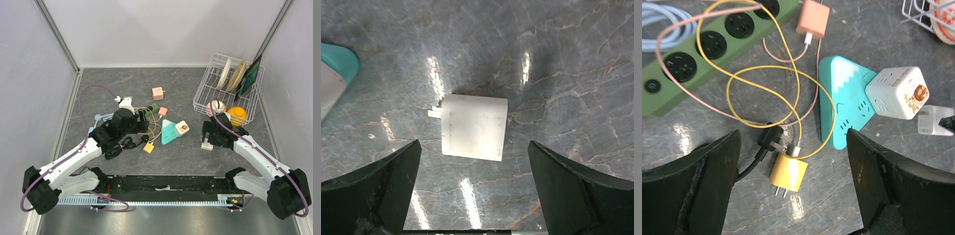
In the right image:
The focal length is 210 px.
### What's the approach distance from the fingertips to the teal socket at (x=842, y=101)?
11.5 cm

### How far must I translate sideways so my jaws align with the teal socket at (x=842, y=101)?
Right by 6.9 cm

